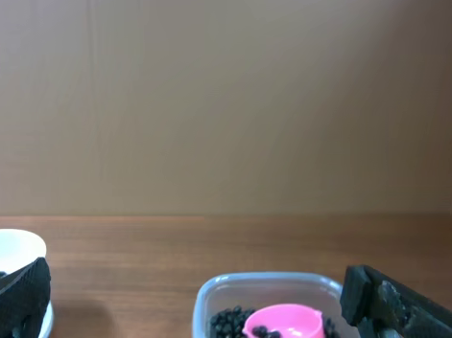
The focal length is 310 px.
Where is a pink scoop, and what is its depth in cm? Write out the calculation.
Location: (291, 319)
Edge pixels: (246, 320), (321, 320)
Size in pixels = 321 - 246 = 75 px
Real size: about 7.5 cm
Depth = focal length * real size / size in pixels = 310 * 7.5 / 75 = 31.0 cm
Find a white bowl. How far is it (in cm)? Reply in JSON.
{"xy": [0, 250], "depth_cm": 39.8}
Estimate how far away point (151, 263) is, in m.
0.499
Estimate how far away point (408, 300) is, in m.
0.071
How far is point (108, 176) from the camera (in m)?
0.641
